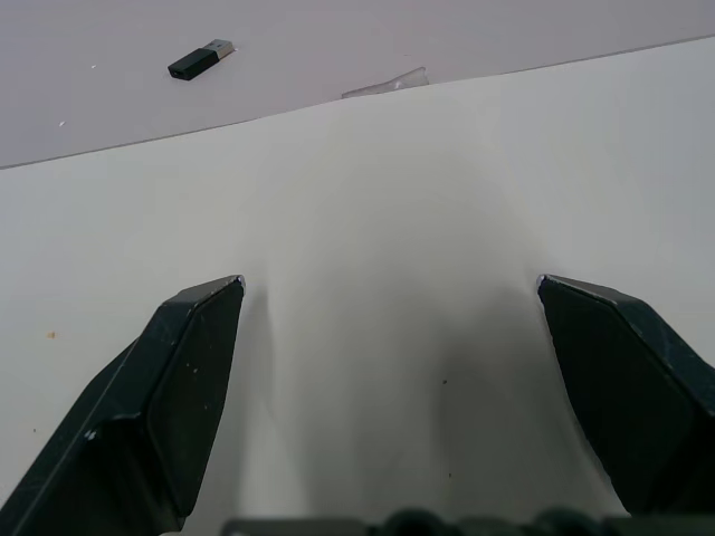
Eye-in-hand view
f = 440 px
How much distance separates the camera from the spot at pixel [456, 375]?
9.3 cm
I want the one farther from the camera, the spot at pixel [255, 304] or the spot at pixel [480, 442].
the spot at pixel [255, 304]
Could you figure out which of the spot at pixel [177, 144] and the spot at pixel [518, 472] is farther away?
the spot at pixel [177, 144]
What is the distance between the camera and the spot at pixel [385, 493]?
8.2 cm
The spot at pixel [212, 458] from the spot at pixel [385, 493], distance?
3.6 cm
Depth of the spot at pixel [212, 458] from the viewer?
9.0 cm
